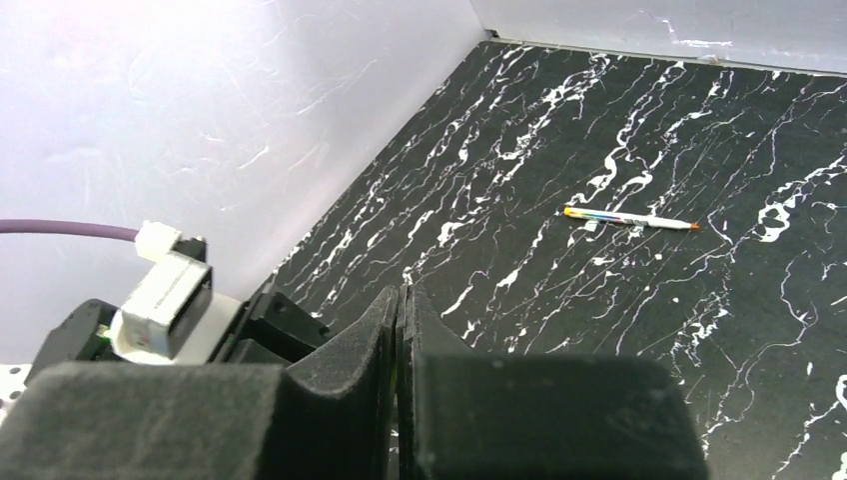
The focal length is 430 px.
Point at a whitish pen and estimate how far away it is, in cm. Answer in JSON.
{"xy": [630, 219], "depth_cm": 45.3}
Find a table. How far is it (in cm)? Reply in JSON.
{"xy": [559, 131], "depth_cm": 58.0}
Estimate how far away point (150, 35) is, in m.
0.550
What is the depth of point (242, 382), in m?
0.037
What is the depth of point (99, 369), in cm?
3.5
